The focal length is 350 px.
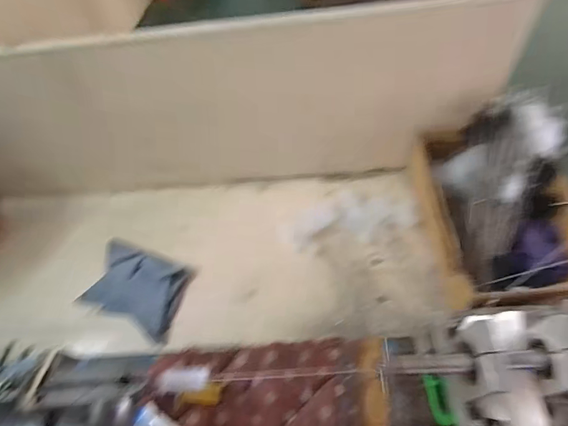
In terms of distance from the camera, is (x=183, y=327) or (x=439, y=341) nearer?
(x=439, y=341)

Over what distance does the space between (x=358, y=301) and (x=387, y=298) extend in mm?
42

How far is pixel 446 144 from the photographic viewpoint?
55.2 centimetres

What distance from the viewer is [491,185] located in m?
0.498

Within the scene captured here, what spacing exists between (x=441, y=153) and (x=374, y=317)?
280mm

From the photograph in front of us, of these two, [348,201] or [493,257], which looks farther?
[348,201]

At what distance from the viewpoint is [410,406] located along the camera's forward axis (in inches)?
15.30

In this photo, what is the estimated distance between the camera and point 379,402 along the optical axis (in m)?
0.385

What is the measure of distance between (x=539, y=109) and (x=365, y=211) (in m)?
0.281

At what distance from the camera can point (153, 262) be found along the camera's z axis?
0.569m

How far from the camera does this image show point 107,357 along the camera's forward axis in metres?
0.478

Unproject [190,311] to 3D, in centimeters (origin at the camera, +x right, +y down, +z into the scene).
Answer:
(-14.2, 15.1, 53.6)

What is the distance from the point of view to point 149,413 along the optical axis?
34.0cm

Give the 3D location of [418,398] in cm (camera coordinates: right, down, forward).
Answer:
(15.7, 21.7, 39.3)

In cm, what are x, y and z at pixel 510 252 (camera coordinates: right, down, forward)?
(32.1, 5.6, 48.2)

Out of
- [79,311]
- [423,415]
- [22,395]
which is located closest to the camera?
[22,395]

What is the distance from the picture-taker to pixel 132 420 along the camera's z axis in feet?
1.066

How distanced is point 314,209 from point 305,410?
30.7 cm

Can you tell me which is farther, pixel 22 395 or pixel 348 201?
pixel 348 201

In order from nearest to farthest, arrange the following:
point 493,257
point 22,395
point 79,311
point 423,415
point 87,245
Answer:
point 22,395, point 423,415, point 493,257, point 79,311, point 87,245

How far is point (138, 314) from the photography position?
1.761ft

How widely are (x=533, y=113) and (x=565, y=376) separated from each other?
369 mm

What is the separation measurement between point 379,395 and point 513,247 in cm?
28.3
